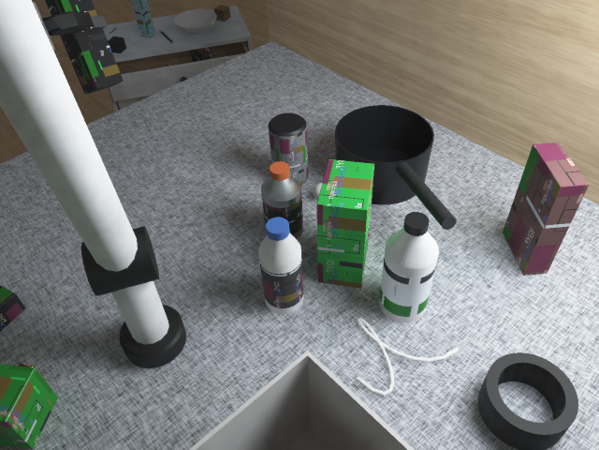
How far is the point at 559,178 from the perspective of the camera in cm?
68.4

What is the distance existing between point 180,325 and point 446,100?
67.2 centimetres

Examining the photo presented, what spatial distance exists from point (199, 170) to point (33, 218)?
0.30 metres

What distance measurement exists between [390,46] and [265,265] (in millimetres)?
606

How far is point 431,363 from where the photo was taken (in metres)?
0.70

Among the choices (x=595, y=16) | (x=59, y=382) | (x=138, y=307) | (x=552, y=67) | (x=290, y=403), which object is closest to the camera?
(x=290, y=403)

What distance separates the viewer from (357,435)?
537 mm

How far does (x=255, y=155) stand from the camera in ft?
3.39

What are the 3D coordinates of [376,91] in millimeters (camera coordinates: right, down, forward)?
(172, -297, 1170)

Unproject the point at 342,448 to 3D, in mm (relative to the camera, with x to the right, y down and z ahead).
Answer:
(49, 254, 599)

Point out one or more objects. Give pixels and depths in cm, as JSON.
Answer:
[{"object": "box", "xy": [343, 222], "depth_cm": 70.3}]

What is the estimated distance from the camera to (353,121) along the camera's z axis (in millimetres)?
974

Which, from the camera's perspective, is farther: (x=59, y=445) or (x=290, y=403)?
(x=59, y=445)

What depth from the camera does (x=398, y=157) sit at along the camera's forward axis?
1.01 metres

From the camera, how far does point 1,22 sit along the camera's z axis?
1.048ft

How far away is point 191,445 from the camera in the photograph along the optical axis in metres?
0.64

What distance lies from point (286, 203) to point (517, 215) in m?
0.35

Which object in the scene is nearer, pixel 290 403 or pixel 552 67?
pixel 290 403
